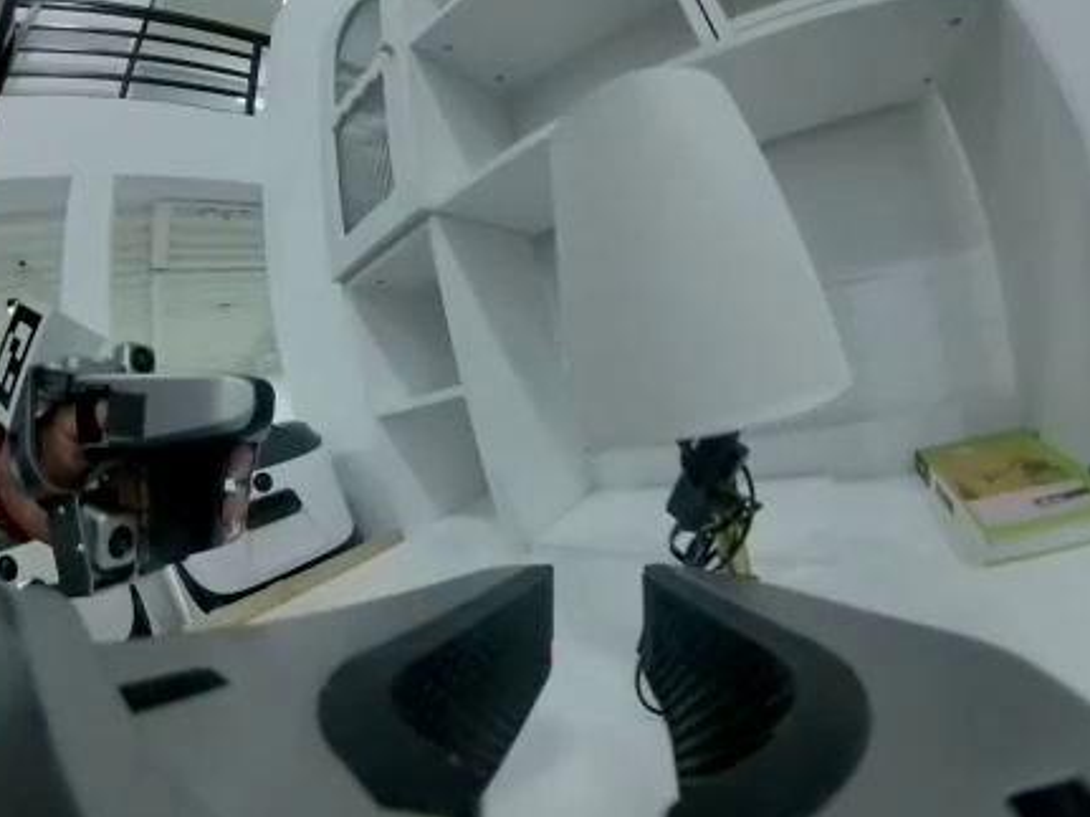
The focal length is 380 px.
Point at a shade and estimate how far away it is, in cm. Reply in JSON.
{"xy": [689, 276], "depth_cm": 14.6}
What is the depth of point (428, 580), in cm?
48.9
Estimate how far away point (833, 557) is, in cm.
31.7
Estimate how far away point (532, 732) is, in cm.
21.5
